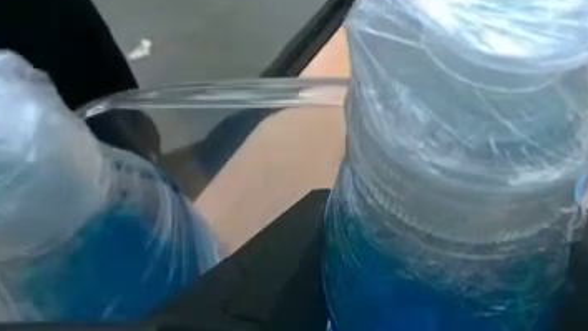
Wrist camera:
Prompt: How far into the scene is the held bottle located at <465, 163>, counting from the camera, in centimetres? Use a full sentence.
Response: Along the camera's viewing axis, the held bottle located at <465, 163> is 6.8 centimeters out.

Prompt: Does the point at <306, 311> appear deeper in the image than the point at <0, 271>? Reply YES or NO.
Response: NO.

Prompt: What distance is the point at <557, 265> from the camera at, in centimetres? Use a full sentence.
Response: Looking through the camera, the point at <557, 265> is about 7.6 centimeters away.

Prompt: Tell me the distance from the viewpoint to the point at <92, 170>. In centimetres, please. Use a full sentence.
Response: Along the camera's viewing axis, the point at <92, 170> is 11.1 centimeters out.

Prompt: The point at <145, 212> or the point at <319, 35>, farther from camera? Use a full sentence.
Response: Between the point at <145, 212> and the point at <319, 35>, the object deeper in the scene is the point at <319, 35>.

Prompt: Depth estimate for the point at <30, 170>, please. In centimetres, please. Tell me briefly.
Response: The point at <30, 170> is at a depth of 9.8 centimeters.

